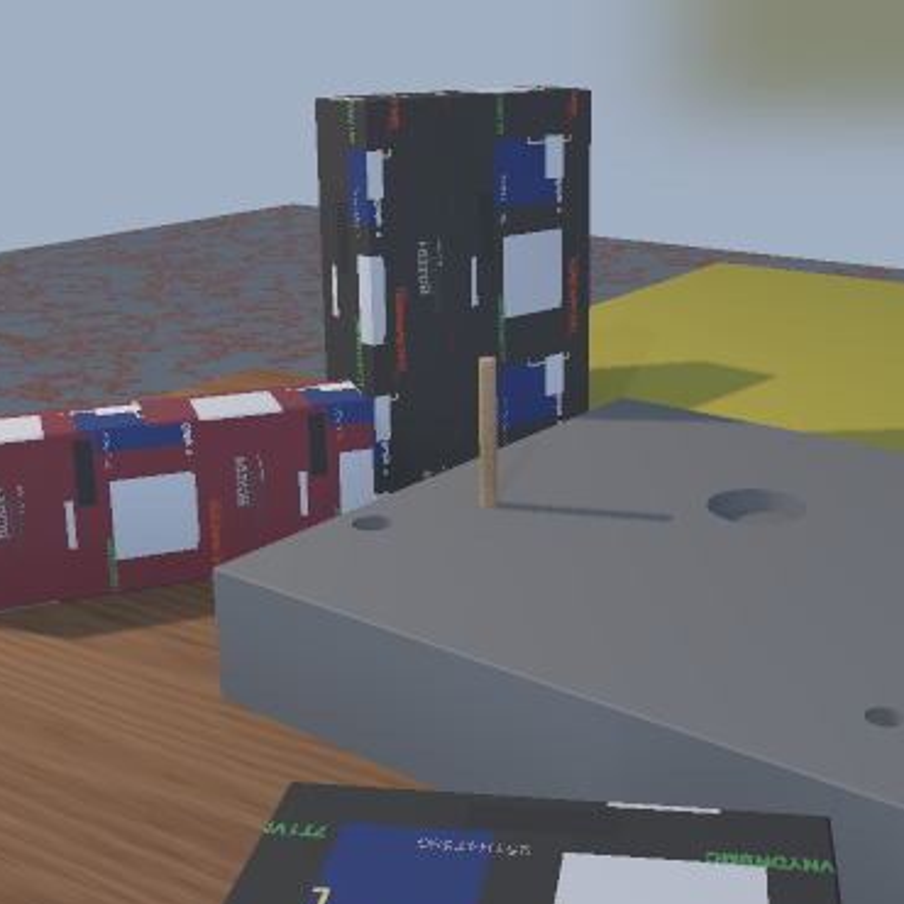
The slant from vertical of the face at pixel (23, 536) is 0 degrees.
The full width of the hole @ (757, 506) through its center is 1.1 inches.
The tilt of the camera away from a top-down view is 72 degrees.
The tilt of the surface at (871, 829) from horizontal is 90 degrees.
